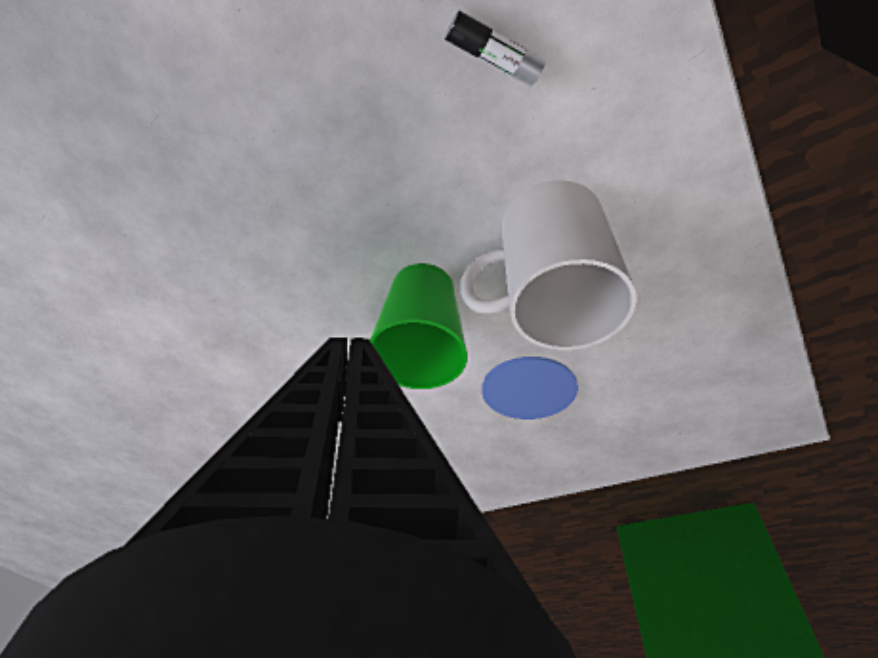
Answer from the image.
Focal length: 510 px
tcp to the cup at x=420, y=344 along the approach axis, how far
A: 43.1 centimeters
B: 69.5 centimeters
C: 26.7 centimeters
C
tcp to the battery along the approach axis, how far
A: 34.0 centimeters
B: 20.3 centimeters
B
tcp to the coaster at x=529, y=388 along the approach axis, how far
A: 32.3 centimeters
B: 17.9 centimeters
A
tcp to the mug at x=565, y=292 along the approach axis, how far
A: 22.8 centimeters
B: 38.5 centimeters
A
